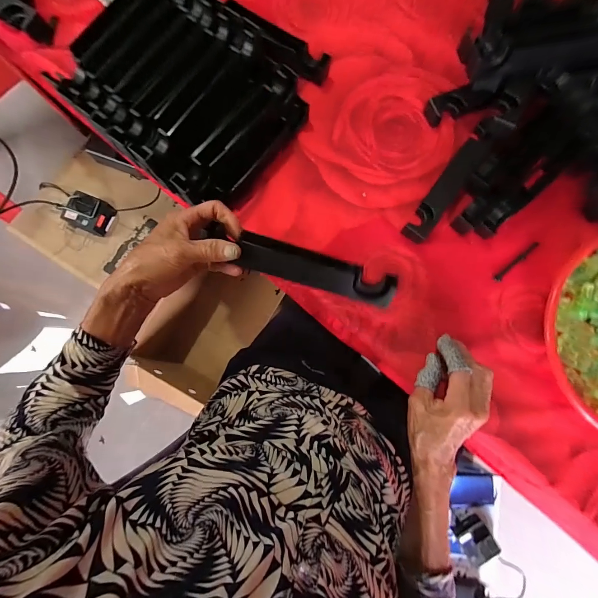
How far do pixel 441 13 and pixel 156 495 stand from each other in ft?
2.190

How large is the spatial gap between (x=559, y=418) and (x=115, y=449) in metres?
0.968

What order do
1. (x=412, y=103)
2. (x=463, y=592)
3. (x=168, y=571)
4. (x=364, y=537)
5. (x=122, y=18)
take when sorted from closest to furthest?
(x=168, y=571), (x=364, y=537), (x=122, y=18), (x=412, y=103), (x=463, y=592)

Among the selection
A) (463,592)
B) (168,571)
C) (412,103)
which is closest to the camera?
(168,571)

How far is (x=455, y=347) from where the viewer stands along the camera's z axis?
0.349 meters

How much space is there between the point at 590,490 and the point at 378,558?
0.905ft

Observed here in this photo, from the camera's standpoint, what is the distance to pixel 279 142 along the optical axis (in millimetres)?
419

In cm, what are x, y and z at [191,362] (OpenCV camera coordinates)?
(-29.9, 17.5, 87.6)

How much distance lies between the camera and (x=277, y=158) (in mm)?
425

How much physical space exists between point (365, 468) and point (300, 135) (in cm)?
43.1

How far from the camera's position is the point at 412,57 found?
444 millimetres

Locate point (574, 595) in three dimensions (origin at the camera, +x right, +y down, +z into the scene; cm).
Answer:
(65.1, 69.9, 74.4)

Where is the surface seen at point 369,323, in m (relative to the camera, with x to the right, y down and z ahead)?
(0.088, 0.031, 0.393)

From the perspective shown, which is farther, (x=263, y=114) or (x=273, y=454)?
(x=263, y=114)

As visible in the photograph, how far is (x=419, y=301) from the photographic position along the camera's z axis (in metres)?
0.400

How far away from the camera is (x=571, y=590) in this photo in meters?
0.748

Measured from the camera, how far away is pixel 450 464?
35.3 centimetres

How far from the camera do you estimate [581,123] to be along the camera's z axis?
1.273ft

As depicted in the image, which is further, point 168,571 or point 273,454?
point 273,454

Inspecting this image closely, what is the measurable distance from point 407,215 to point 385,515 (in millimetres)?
358

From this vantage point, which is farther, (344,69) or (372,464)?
(344,69)

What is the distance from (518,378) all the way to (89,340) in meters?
0.483

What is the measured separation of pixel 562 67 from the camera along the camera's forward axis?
0.389 meters
